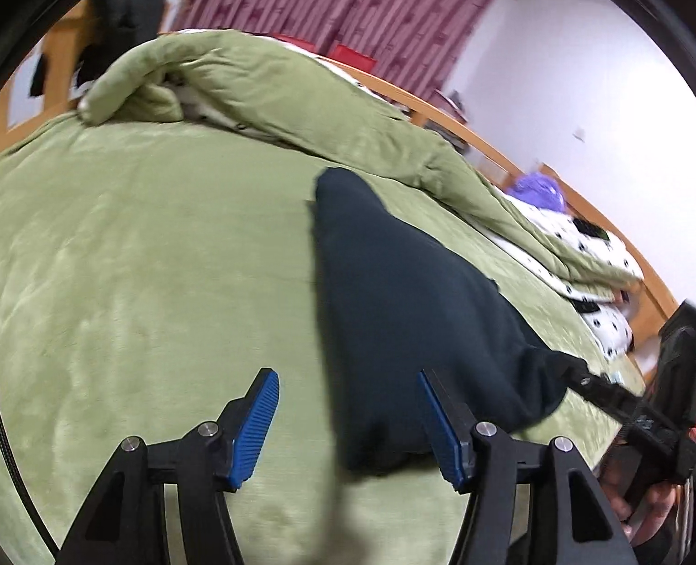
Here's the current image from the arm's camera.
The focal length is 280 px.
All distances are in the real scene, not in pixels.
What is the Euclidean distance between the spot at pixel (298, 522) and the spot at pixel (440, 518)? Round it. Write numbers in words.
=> Eleven centimetres
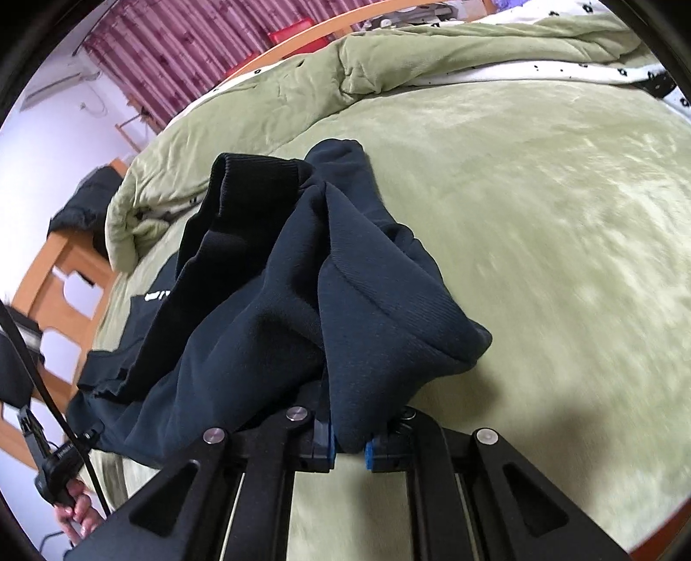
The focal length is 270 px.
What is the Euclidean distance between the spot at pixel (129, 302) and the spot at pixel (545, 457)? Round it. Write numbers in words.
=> Eighty-three centimetres
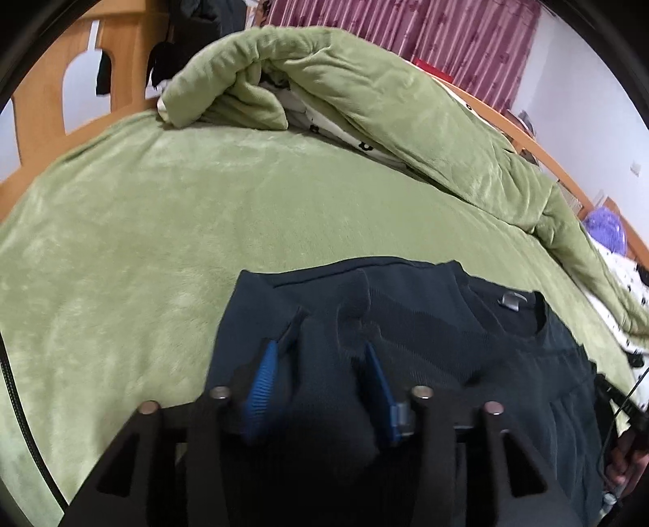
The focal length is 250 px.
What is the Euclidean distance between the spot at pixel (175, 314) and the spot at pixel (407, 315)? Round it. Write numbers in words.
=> Sixteen centimetres
